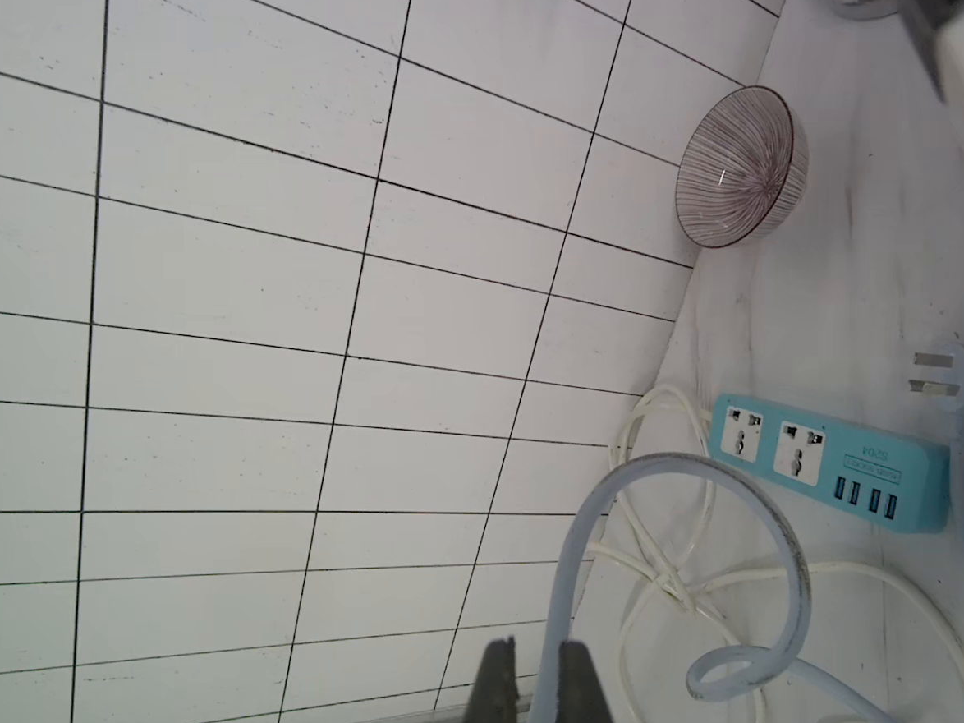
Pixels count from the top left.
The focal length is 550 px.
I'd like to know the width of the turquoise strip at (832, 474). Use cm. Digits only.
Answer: 4.7
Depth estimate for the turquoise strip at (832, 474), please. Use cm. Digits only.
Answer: 33.7
